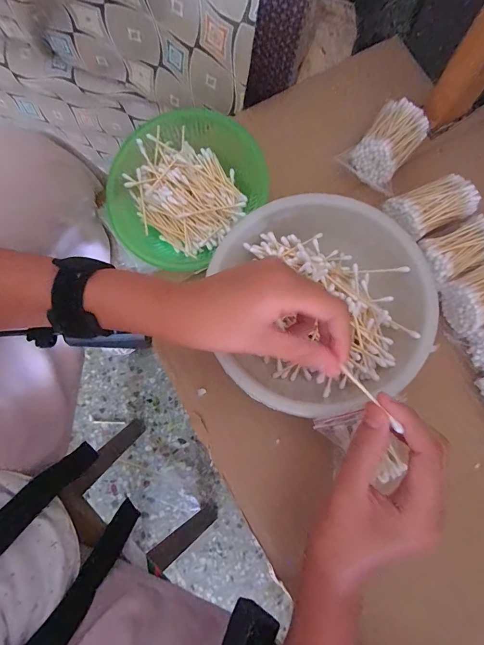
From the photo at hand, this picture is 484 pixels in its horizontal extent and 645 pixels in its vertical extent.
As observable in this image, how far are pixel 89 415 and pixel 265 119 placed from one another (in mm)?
698

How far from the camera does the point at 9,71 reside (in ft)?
1.634

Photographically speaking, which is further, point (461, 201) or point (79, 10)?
point (79, 10)

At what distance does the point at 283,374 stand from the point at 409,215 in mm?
200

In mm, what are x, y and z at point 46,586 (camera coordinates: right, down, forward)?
(-183, 247, 314)

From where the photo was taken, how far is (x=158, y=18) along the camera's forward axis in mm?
359

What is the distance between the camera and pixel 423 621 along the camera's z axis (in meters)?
0.328

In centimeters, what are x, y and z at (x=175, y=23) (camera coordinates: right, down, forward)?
(-7.1, -31.9, 35.8)

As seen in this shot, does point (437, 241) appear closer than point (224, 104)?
Yes

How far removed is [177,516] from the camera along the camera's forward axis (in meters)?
0.719

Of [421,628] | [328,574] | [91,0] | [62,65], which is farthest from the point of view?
[62,65]

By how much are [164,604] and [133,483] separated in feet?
1.314

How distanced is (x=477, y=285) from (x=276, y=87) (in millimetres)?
312

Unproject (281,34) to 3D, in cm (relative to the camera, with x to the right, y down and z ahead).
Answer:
(4.0, -29.4, 34.2)

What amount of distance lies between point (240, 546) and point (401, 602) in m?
0.444

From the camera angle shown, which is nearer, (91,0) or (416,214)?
(416,214)

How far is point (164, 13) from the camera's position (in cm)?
35.2

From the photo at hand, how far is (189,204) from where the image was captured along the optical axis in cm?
34.7

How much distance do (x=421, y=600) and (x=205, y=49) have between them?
614 mm

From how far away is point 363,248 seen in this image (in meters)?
0.335

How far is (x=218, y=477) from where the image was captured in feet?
2.443

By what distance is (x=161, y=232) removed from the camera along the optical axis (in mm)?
359

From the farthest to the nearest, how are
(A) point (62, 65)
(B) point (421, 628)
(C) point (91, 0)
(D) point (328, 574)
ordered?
(A) point (62, 65), (C) point (91, 0), (B) point (421, 628), (D) point (328, 574)
